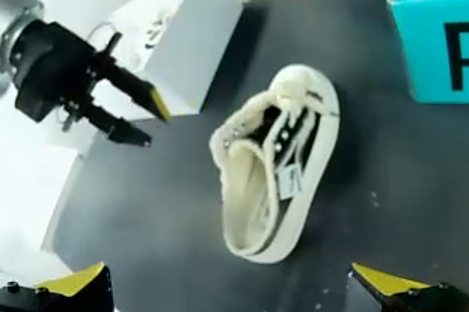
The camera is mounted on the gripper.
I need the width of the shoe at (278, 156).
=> around 139 mm
